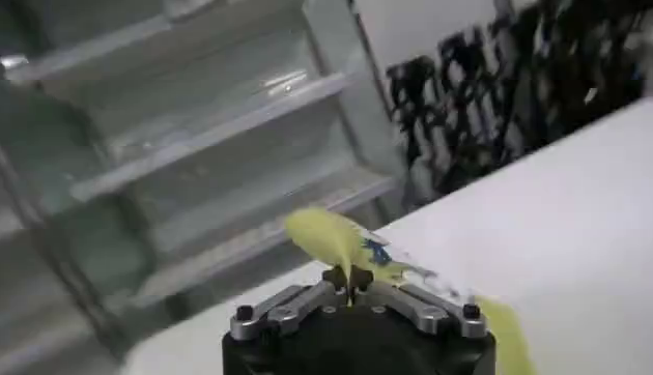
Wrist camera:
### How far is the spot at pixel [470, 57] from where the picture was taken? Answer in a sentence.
The distance between the camera and the spot at pixel [470, 57] comes out to 1.31 metres.

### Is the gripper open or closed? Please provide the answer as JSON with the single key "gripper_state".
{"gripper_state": "closed"}

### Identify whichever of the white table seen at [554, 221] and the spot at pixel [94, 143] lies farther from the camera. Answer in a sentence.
Depth comparison of the white table seen at [554, 221] and the spot at pixel [94, 143]: the farther is the spot at pixel [94, 143].

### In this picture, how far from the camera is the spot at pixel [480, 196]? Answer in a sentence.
In camera coordinates, the spot at pixel [480, 196] has a depth of 0.64 metres.

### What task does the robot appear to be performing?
The robot appears to be picking up or manipulating a piece of yellow-green cloth on a white table.

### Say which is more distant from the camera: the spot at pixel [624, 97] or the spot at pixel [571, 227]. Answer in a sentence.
As for the spot at pixel [624, 97] and the spot at pixel [571, 227], the farther away is the spot at pixel [624, 97].

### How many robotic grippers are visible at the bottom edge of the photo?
One gripper.

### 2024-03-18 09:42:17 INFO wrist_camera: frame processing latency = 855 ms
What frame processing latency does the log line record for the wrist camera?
The log line records a frame processing latency of 855 ms.

